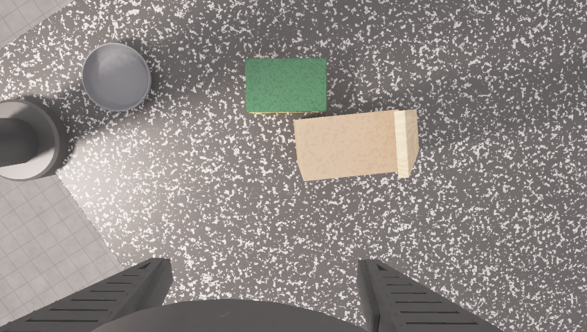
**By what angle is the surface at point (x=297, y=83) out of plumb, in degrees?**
90

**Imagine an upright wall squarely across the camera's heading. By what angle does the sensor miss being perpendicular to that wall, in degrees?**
7

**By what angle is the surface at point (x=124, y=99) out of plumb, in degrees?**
90

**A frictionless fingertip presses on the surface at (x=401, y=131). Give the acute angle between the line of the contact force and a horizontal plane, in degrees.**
67

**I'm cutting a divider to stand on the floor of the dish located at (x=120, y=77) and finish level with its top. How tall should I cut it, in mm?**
15

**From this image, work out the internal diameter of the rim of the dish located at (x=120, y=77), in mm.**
70

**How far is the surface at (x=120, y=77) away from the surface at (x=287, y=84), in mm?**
189

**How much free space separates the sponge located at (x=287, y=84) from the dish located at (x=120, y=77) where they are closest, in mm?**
104

